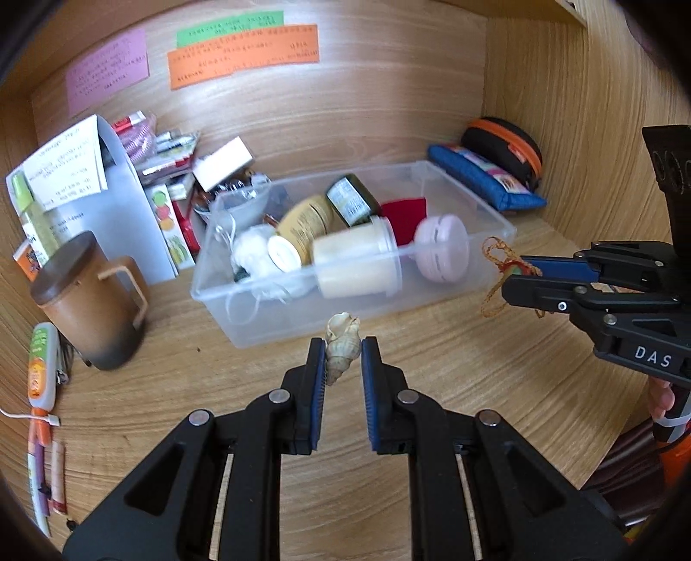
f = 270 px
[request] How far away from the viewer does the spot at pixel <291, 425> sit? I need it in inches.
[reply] 2.9 in
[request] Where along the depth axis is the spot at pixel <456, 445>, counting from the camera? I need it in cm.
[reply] 6.4 cm
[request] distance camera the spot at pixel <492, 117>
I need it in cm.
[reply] 34.0 cm
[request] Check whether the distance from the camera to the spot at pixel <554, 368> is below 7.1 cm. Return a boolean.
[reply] false
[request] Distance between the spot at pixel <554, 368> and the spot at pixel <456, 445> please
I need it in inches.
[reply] 7.5 in
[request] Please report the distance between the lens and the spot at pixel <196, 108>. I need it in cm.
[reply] 26.2 cm
